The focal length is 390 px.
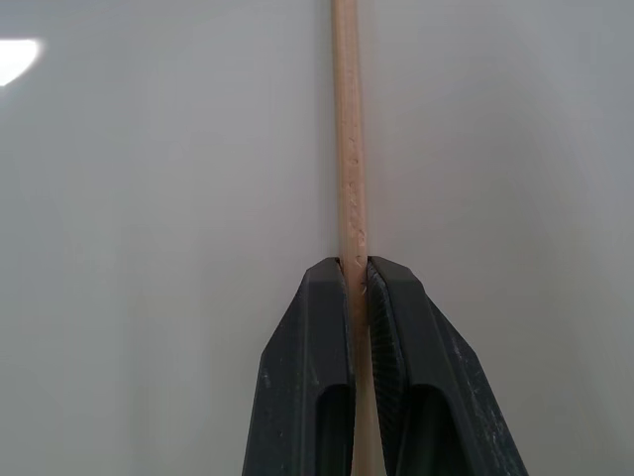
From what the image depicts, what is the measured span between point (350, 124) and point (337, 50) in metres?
0.024

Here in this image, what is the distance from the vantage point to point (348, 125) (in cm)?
10.3

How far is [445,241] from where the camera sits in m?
0.104

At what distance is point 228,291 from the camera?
10.7cm

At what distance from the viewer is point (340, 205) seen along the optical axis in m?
0.101

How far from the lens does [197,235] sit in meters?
0.110

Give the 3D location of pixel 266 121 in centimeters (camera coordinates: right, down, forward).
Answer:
(-1.4, -3.4, 11.2)

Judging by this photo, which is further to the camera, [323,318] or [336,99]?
[336,99]

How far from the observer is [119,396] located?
0.338 ft

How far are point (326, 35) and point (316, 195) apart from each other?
0.049 m

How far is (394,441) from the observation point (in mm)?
65

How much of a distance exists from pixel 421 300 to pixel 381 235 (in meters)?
0.035

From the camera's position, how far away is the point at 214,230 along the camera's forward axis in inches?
4.32

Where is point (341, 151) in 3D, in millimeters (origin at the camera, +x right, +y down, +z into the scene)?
(6, -24, 102)

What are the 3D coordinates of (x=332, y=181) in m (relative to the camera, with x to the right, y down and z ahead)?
(0.004, -0.016, 0.106)

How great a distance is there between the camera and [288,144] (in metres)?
0.110

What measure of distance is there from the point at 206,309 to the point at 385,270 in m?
0.052

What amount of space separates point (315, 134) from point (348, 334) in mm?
62

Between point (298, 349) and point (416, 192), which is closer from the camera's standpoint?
point (298, 349)
